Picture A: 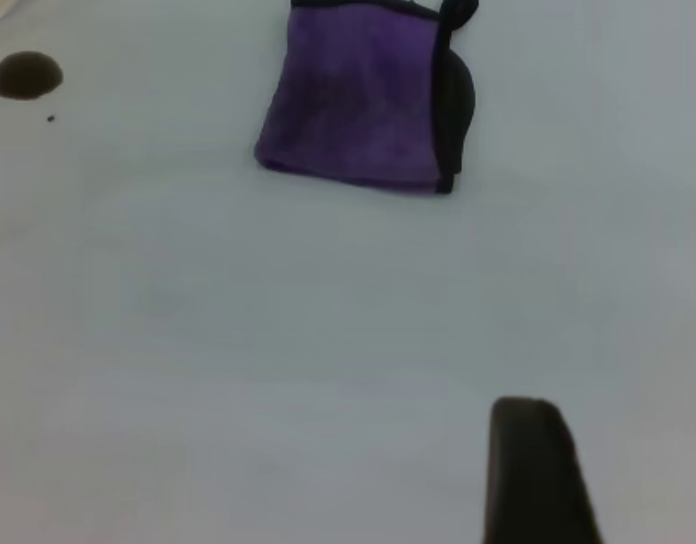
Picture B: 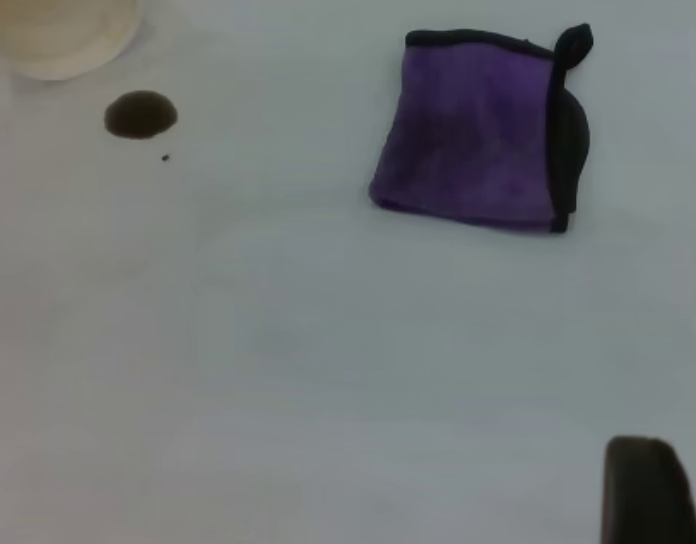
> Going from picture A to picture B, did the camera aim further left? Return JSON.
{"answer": "yes"}
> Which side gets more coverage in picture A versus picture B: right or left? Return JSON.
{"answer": "right"}
